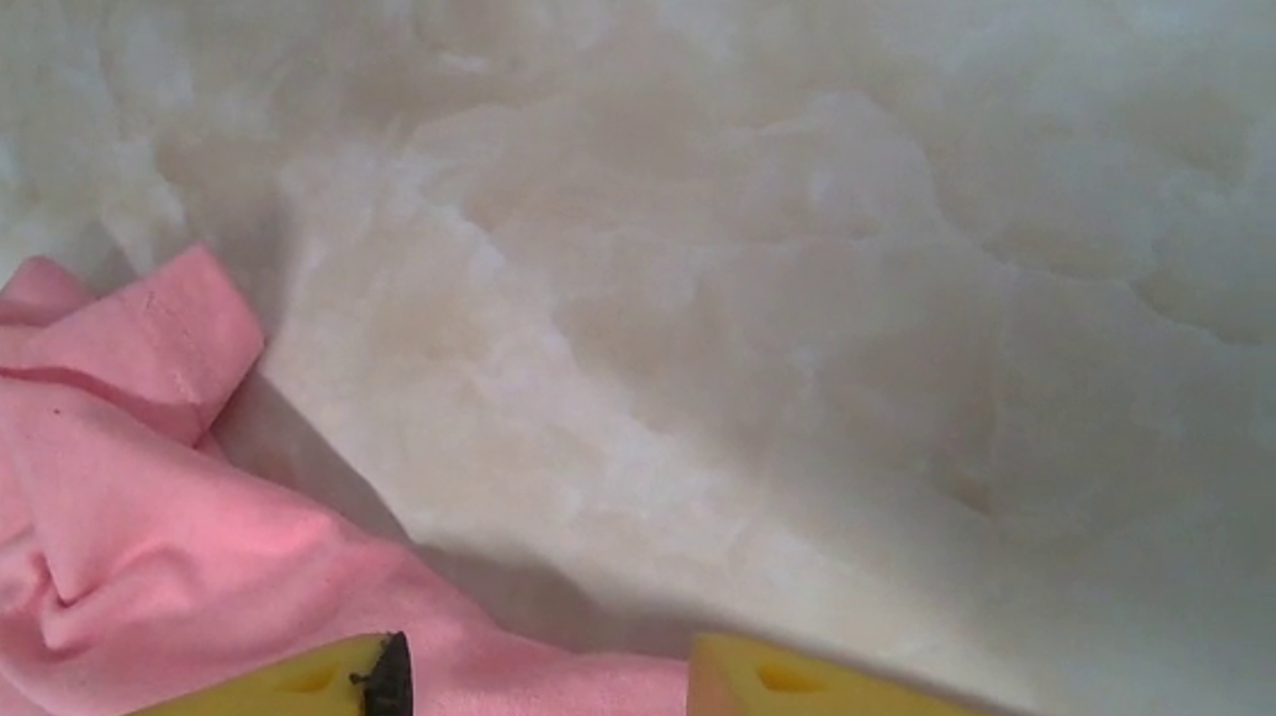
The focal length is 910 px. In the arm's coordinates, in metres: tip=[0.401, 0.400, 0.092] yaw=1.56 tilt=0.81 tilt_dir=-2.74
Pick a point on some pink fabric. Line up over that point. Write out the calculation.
Pink fabric: pixel (65, 567)
Spot straight below the gripper: (707, 640)
Gap right in the image ≈ -0.131 m
Gap up in the image ≈ 0.013 m
Image right, in the arm's axes = (cos(yaw), sin(yaw)) = (cos(1.56), sin(1.56)) = (0.011, 1.000)
Image up, in the arm's axes = (-sin(yaw), cos(yaw)) = (-1.000, 0.011)
Move = gap right * image right + gap up * image up = -0.131 * (0.011, 1.000) + 0.013 * (-1.000, 0.011) = (-0.014, -0.131) m
Goal = tip + move = (0.401, 0.400) + (-0.014, -0.131) = (0.387, 0.269) m
Distance to move = sqrt((-0.014)^2 + (-0.131)^2) = 0.132 m
Lined up before the move (within 0.02 m)? 0.132 >= 0.02, so no
